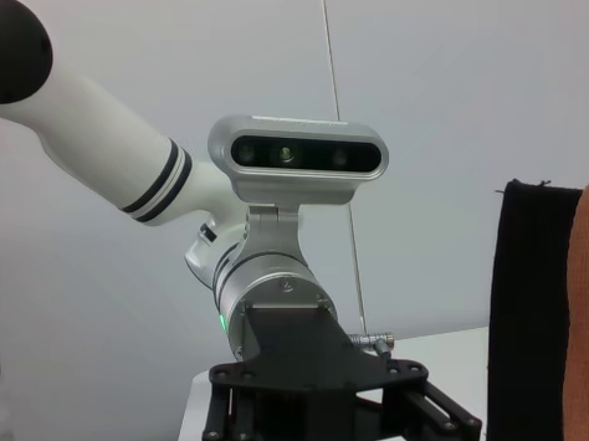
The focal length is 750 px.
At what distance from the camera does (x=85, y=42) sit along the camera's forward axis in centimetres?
80.6

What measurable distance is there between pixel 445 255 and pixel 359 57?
24.1 centimetres

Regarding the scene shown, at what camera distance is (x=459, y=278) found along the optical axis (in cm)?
85.4

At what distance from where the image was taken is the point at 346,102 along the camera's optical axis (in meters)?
0.828

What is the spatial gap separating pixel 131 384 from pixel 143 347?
43 mm

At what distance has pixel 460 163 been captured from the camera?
84.4cm

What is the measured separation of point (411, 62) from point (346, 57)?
0.241ft

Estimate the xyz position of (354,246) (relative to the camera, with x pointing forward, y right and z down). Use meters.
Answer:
(0.844, 0.068, 0.029)

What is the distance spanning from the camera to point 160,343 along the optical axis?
83.1 centimetres

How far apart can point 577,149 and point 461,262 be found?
184 mm

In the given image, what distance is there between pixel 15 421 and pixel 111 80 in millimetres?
382

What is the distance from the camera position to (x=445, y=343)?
79.1cm

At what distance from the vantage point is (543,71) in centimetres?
84.0

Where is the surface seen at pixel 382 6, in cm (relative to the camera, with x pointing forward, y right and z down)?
(82.2, 9.5, -23.2)

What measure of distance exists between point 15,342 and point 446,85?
0.545m

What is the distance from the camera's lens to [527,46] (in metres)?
0.837

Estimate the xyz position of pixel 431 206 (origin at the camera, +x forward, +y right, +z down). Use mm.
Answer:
(846, 155, -16)

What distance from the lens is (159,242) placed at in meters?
0.824
